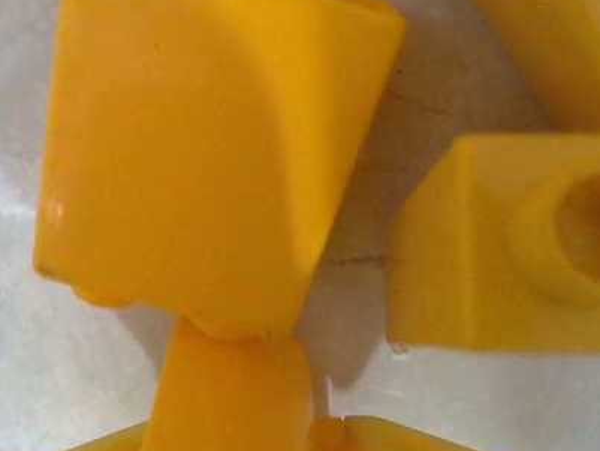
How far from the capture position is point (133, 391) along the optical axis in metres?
0.094

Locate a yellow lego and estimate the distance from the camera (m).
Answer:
[210, 126], 0.058 m

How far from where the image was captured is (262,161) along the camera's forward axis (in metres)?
0.059

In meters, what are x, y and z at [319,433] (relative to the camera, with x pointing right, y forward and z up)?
(0.003, 0.086, -0.030)

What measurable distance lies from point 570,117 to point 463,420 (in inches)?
2.09

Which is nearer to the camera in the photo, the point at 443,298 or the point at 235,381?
the point at 443,298

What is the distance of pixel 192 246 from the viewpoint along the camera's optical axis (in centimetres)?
6.4

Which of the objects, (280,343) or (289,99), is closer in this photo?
(289,99)

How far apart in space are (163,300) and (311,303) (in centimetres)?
2.6

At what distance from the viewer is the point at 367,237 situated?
0.266ft

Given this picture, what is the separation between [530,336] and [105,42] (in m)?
0.044

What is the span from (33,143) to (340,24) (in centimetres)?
4.4

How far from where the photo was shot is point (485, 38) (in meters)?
0.069

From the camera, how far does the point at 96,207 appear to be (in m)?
0.062

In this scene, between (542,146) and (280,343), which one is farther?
(280,343)

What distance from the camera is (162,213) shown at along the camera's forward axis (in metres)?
0.062

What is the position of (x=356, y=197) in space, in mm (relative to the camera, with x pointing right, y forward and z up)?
(7, 78, 4)

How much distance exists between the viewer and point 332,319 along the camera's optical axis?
3.44 inches
